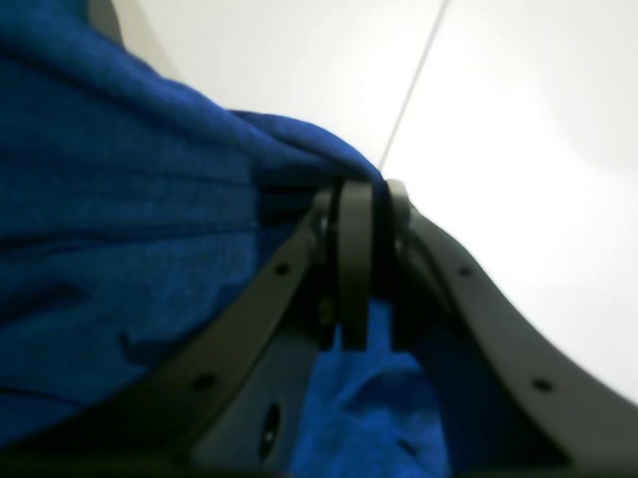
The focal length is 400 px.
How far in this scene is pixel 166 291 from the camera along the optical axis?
144 millimetres

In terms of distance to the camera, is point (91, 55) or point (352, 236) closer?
point (352, 236)

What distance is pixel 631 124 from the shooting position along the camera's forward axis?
0.494 ft

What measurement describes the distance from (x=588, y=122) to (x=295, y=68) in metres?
0.12

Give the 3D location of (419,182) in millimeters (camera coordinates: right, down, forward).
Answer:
(43, -24, 164)

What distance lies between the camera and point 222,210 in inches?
5.52

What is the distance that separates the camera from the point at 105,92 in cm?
12.9

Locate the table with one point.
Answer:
[593, 127]

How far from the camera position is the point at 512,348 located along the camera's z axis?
5.9cm

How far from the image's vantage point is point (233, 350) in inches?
2.56

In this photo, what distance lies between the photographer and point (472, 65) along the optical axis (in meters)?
0.15

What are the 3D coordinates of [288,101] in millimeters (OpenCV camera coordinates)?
(-11, -54, 160)

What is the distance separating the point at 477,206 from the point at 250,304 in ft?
0.40

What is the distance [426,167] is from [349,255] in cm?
8.5

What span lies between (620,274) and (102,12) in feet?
0.79

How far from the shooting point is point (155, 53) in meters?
0.16

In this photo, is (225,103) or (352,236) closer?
(352,236)
